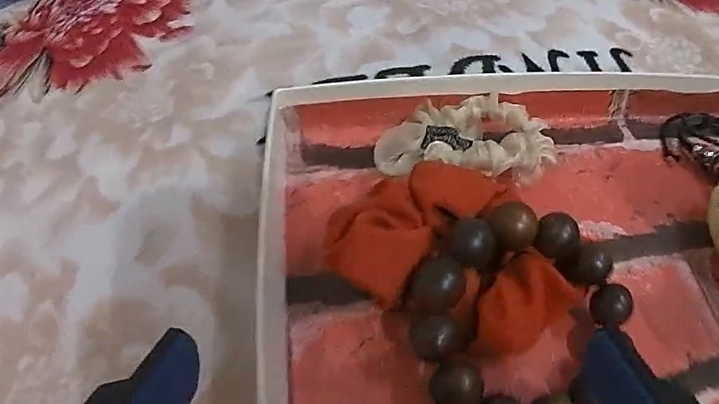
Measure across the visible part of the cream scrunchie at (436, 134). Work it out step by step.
Physical span ≈ 8.4 cm
Edge pixels: (385, 132), (549, 138)
Span in pixels = √((549 - 385)² + (138 - 132)²) = 164 px
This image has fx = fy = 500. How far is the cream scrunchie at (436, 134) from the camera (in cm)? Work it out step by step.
Distance = focal length · physical span / span in pixels = 500 · 8.4 / 164 = 25.6 cm
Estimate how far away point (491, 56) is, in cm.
32.5
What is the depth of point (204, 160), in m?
0.264
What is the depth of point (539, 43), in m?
0.340
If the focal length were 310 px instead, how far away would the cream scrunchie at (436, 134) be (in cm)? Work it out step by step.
Distance = focal length · physical span / span in pixels = 310 · 8.4 / 164 = 15.9 cm
